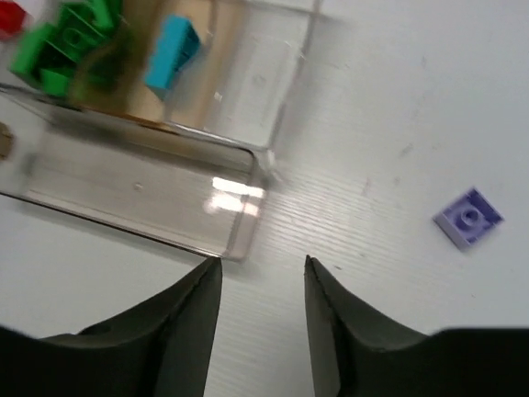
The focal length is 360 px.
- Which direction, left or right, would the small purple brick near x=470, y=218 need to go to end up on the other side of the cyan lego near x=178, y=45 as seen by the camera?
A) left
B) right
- A)
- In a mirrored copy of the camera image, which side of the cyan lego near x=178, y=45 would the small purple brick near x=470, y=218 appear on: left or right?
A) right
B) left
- B)
